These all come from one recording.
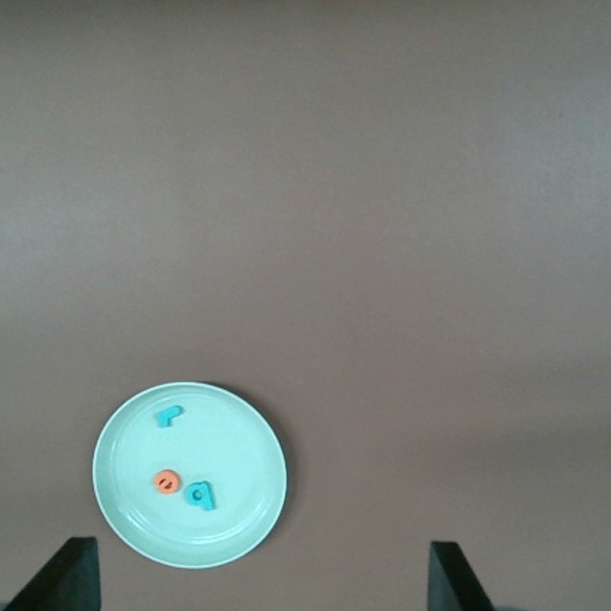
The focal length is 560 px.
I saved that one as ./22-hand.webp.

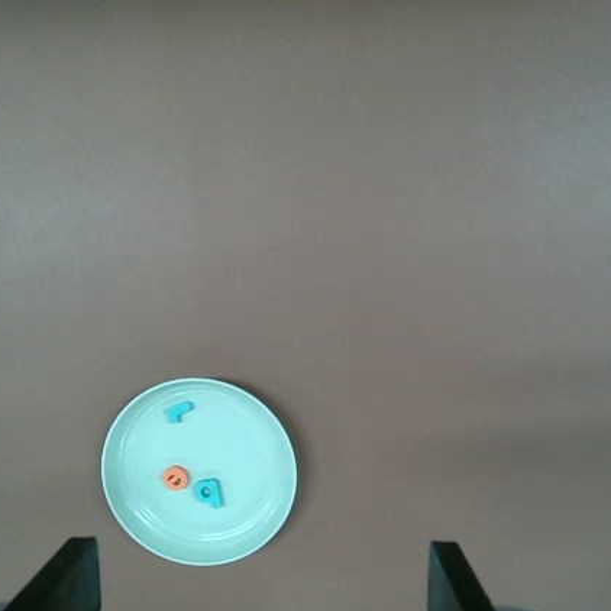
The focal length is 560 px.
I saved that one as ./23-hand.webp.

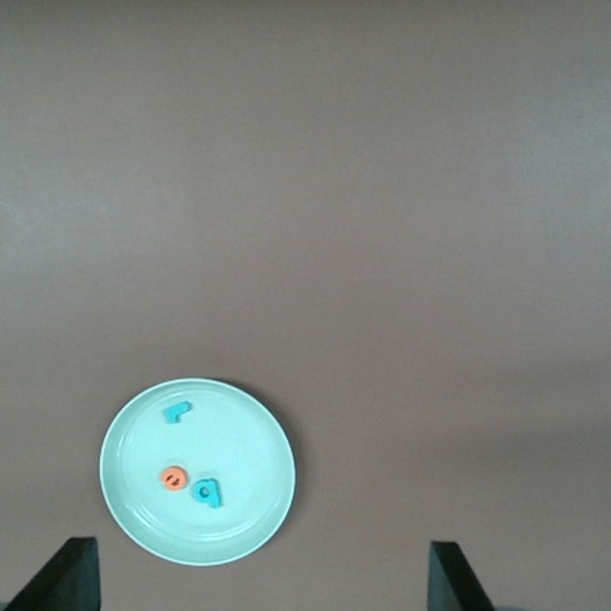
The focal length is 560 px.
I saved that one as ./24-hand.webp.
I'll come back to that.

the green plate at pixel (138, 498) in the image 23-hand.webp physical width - 0.20 m
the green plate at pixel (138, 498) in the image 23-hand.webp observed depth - 0.58 m
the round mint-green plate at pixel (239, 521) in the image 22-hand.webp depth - 0.59 m
